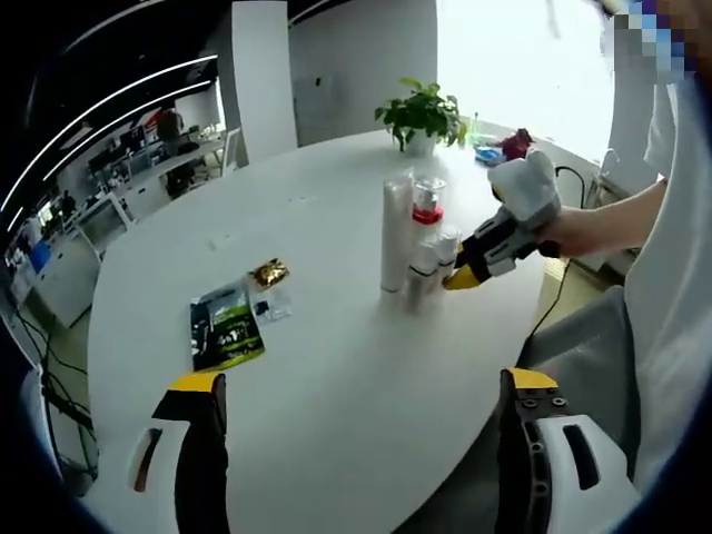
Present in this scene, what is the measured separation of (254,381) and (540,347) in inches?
14.92

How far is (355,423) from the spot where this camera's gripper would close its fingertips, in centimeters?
14.7

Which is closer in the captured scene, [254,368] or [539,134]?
[254,368]

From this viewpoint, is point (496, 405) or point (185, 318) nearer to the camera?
point (496, 405)

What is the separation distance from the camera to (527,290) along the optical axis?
0.337 meters

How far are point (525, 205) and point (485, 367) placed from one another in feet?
0.655

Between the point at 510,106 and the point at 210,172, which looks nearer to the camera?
the point at 510,106

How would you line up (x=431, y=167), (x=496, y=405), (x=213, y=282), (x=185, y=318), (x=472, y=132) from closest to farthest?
(x=496, y=405) → (x=185, y=318) → (x=213, y=282) → (x=431, y=167) → (x=472, y=132)

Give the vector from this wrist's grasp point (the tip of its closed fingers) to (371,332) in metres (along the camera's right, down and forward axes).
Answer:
(0.016, 0.036, 0.178)

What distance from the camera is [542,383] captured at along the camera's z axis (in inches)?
2.86

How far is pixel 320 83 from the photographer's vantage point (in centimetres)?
252.6

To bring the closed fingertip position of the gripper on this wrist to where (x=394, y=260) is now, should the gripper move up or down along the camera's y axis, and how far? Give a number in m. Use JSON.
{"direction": "up", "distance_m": 0.057}

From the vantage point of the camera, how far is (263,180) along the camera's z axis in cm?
75.5

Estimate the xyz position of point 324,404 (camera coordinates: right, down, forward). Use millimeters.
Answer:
(-41, 154, 230)

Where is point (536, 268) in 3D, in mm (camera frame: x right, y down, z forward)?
(353, 4, 377)

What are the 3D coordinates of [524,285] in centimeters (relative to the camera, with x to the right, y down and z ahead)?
(29.3, 3.4, 34.8)

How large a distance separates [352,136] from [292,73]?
274.8cm

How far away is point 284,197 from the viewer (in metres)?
0.625

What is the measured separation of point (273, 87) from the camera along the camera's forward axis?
2.057 metres

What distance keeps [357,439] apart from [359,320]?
159 millimetres

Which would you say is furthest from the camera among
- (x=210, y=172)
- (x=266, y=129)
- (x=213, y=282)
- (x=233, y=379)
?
(x=210, y=172)

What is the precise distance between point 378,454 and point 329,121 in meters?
3.519

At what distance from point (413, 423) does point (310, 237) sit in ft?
1.245

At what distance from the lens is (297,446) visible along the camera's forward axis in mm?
190

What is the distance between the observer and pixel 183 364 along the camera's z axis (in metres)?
0.251

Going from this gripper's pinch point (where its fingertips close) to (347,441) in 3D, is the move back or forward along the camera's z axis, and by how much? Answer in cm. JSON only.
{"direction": "forward", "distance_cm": 7.3}

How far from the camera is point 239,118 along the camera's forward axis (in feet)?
6.611
